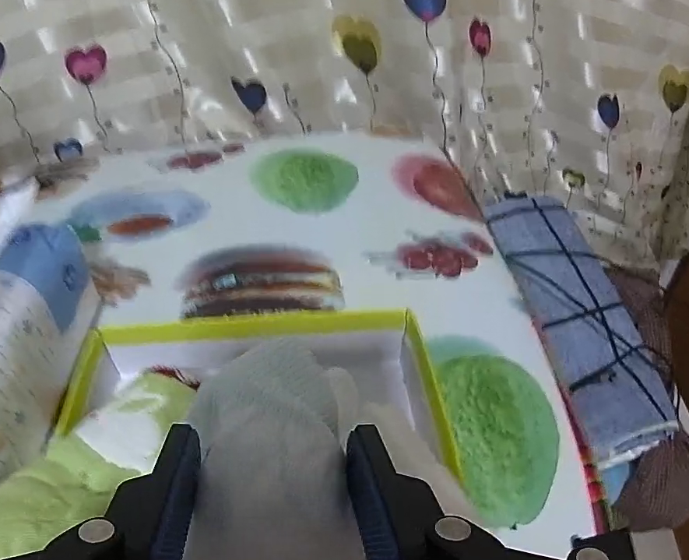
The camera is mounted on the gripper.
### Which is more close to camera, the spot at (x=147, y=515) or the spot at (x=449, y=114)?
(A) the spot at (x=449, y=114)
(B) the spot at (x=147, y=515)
B

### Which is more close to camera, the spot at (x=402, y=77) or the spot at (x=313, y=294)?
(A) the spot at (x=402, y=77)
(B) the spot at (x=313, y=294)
B

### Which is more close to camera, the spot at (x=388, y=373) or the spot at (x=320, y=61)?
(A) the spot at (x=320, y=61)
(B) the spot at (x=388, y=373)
B

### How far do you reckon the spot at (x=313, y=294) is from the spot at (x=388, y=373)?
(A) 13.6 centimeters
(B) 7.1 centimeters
B

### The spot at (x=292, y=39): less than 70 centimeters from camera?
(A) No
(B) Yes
B

